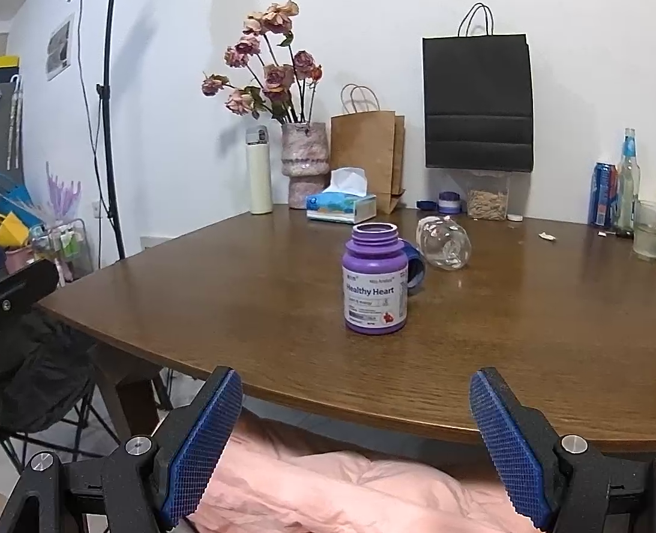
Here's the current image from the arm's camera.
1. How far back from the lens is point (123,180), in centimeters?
146.1 cm
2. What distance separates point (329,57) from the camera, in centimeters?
93.2 cm
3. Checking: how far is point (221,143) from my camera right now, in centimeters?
117.8 cm
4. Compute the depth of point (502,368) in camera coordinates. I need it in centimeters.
27.6 cm
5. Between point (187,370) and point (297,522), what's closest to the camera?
point (297,522)
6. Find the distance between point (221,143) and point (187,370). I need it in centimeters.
103.3 cm
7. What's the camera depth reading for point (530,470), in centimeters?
6.2 cm
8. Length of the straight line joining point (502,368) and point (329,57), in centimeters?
95.8 cm
